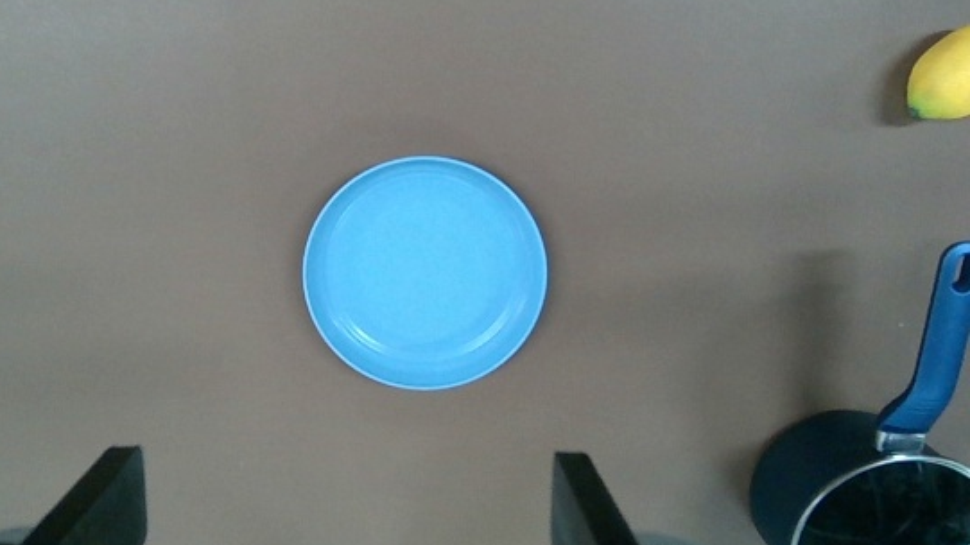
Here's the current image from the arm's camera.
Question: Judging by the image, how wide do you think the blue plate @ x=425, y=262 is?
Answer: Around 7.8 inches, I'd say.

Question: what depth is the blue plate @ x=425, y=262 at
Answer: Depth: 22.6 inches.

